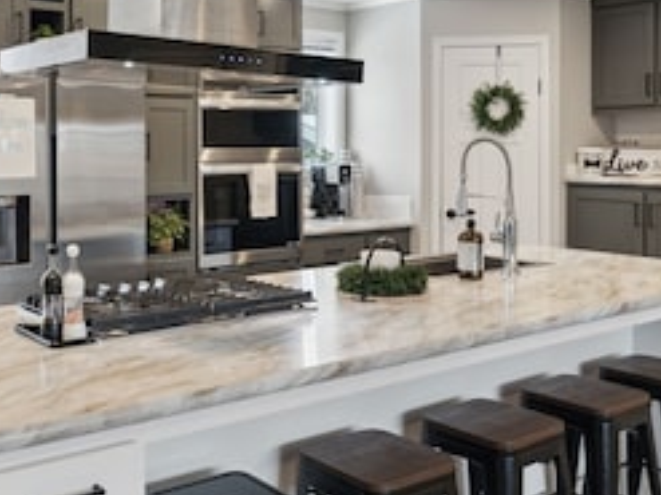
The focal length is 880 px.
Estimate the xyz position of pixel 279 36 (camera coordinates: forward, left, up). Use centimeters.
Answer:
(503, 30, 124)

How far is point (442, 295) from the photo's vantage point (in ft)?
9.71

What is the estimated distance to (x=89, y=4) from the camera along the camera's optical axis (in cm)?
412

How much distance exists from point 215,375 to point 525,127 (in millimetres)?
4428

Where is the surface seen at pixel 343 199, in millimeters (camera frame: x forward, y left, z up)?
(6220, -76, 353)

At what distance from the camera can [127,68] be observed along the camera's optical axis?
220 cm

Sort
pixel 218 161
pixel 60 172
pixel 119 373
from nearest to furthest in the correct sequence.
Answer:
pixel 119 373 < pixel 60 172 < pixel 218 161

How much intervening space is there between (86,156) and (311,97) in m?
2.74

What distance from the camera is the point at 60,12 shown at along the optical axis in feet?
13.2

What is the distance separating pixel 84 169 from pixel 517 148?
310 cm

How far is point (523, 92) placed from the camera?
5.88 meters

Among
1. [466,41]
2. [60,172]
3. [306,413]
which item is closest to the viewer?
[306,413]

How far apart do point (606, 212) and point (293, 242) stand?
2073 mm

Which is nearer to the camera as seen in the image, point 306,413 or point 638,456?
point 306,413

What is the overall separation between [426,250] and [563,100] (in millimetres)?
1326

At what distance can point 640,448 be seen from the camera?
3.12 m

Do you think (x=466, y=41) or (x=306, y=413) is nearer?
(x=306, y=413)

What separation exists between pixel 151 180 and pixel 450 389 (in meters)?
2.13

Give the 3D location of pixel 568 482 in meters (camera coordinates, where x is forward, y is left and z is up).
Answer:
(2.65, -0.65, -0.64)

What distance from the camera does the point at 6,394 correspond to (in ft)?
5.56

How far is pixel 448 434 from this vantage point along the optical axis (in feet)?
8.38

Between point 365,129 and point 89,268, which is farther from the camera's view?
point 365,129

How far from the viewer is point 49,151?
3.90m
